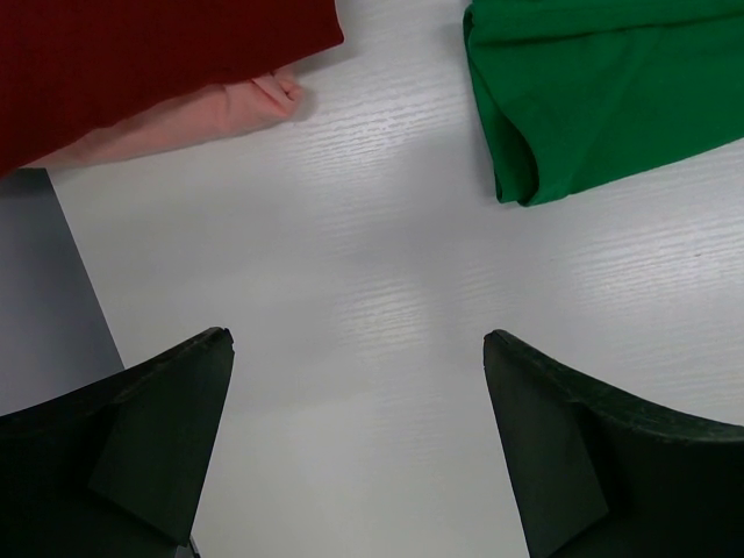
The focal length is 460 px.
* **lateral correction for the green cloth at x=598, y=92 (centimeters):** right 11
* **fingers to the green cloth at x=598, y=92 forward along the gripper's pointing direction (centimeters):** 12
